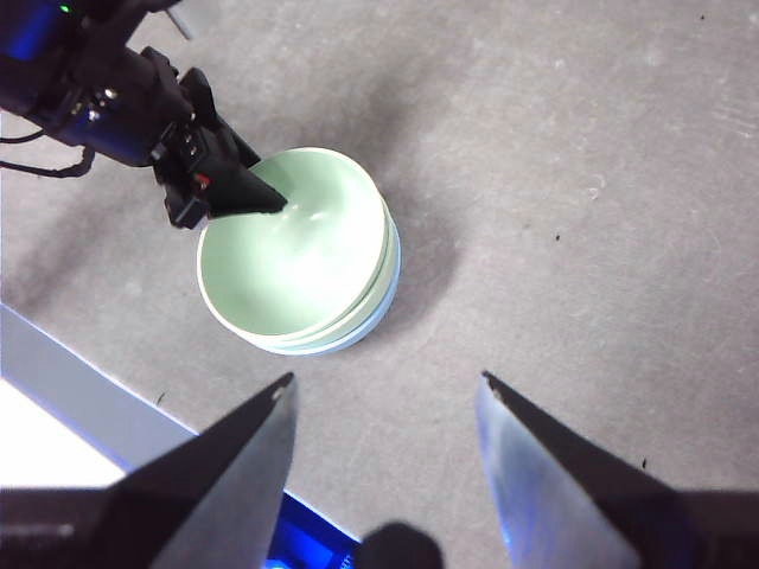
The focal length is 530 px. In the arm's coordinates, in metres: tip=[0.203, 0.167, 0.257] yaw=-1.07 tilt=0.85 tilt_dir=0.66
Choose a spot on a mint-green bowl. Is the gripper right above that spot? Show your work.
Mint-green bowl: pixel (280, 275)
Spot straight below the gripper: (450, 489)
Gap right in the picture ≈ -0.119 m
Gap up in the picture ≈ 0.149 m
Picture right, in the arm's axes = (cos(yaw), sin(yaw)) = (cos(-1.07), sin(-1.07)) = (0.480, -0.877)
Picture up, in the arm's axes = (-sin(yaw), cos(yaw)) = (0.877, 0.480)
Move = gap right × picture right + gap up × picture up = -0.119 × (0.480, -0.877) + 0.149 × (0.877, 0.480) = (0.074, 0.176) m
New position = tip + move = (0.203, 0.167) + (0.074, 0.176) = (0.277, 0.343) m
Distance to move = √(0.074² + 0.176²) = 0.191 m
Lined up (within 0.02 m)? 0.191 ≥ 0.02, so no
